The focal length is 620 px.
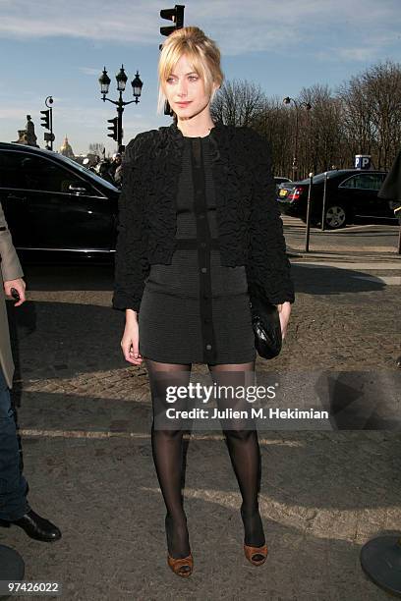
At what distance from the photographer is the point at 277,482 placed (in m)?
3.04

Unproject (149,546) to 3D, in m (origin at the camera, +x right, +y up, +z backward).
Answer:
(-0.21, -1.00, -2.52)

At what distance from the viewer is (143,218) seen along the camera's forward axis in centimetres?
218

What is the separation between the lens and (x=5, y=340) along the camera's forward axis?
248 cm

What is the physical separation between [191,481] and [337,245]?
10.8m

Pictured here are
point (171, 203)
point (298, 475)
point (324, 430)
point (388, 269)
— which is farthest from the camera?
point (388, 269)

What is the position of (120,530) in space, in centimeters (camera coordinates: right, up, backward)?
(-34, -98, -262)

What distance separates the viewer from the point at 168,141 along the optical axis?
213 centimetres

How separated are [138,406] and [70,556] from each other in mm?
1564

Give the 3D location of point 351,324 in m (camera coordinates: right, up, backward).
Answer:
(1.51, -0.24, -6.18)

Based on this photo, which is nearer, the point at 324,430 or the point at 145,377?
the point at 324,430

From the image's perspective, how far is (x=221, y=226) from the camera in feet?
6.90

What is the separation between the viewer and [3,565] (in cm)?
236

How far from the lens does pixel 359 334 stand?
581 cm

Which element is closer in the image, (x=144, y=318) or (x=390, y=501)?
(x=144, y=318)

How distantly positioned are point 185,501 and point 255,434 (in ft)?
2.50

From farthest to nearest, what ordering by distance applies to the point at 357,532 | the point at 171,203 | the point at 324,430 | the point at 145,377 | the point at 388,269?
the point at 388,269, the point at 145,377, the point at 324,430, the point at 357,532, the point at 171,203

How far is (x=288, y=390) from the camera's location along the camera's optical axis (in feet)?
14.3

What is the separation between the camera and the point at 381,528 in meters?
2.68

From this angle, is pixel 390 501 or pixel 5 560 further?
pixel 390 501

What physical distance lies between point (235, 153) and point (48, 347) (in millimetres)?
3547

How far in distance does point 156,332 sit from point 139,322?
10 cm

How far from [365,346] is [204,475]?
2.75 m
